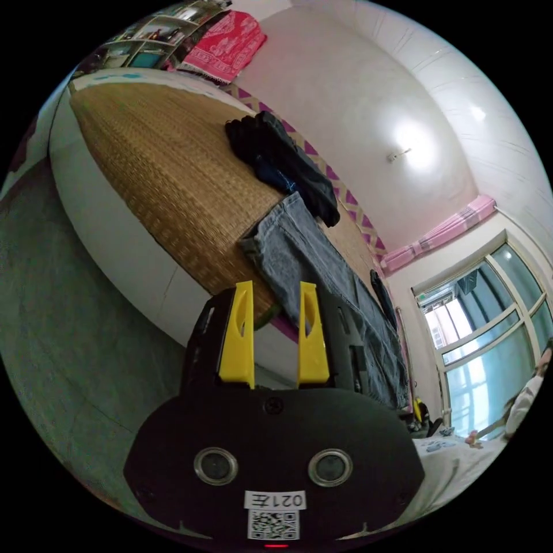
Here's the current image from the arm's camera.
Q: Tell me the distance from the camera to the point at (324,182).
A: 582 millimetres.
Q: What depth would a depth sensor at the camera report for the point at (389,219)?
A: 2252 millimetres.
Q: The point at (283,167) and the point at (329,214): distance?
A: 283 millimetres.
Q: Depth to the point at (341,168), please.
A: 1957 millimetres.
Q: distance camera the point at (249,168)
A: 410 millimetres.
Q: Estimate how far from the lens the point at (329,214) is.
A: 625 millimetres.
